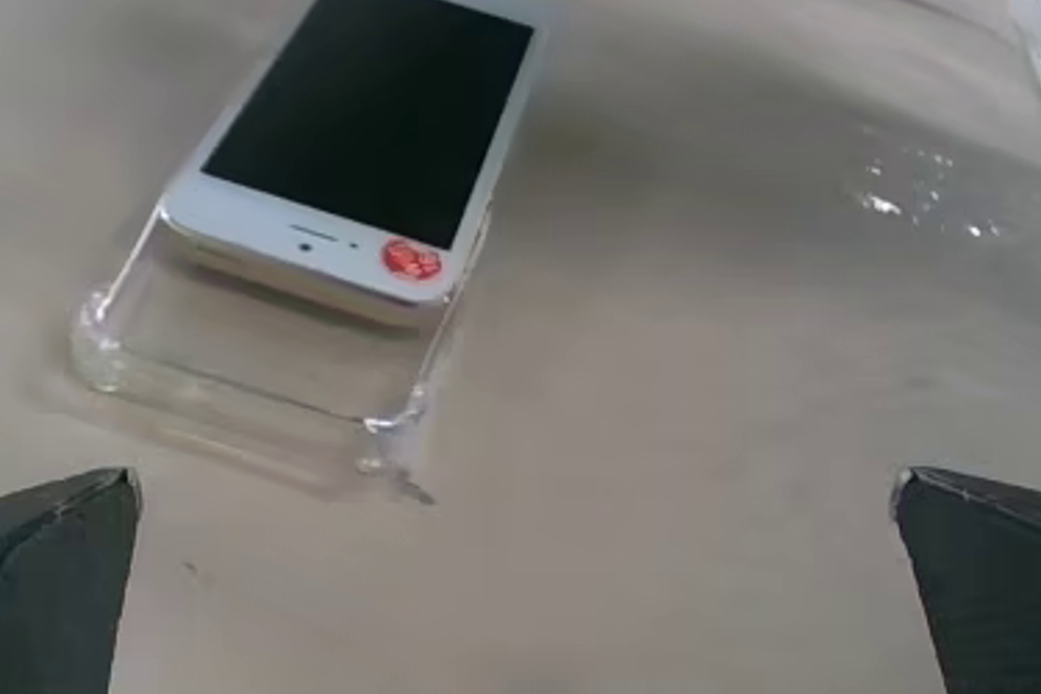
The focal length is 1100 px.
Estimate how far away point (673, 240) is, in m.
0.224
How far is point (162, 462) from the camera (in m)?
0.159
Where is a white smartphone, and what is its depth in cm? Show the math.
Pixel: (342, 181)
Edge pixels: (248, 86), (498, 171)
Apparent size = √((498 − 248)² + (171 − 86)²) = 264 px
True size ≈ 5.2 cm
Distance from the camera = focal length × true size / apparent size = 1100 × 5.2 / 264 = 21.7 cm
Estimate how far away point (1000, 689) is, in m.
0.083
